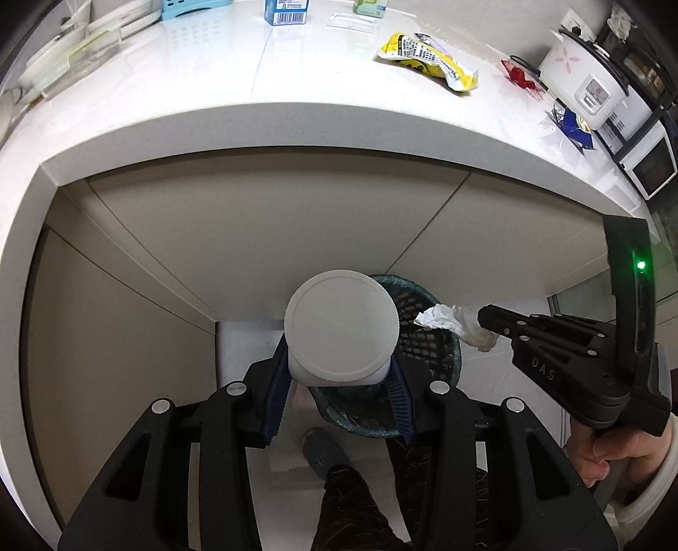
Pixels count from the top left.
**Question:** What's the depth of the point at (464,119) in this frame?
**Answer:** 155 mm

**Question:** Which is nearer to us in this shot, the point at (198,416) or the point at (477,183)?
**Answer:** the point at (198,416)

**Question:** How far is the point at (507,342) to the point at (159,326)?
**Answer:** 1291 mm

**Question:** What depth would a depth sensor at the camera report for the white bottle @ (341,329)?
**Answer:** 80 mm

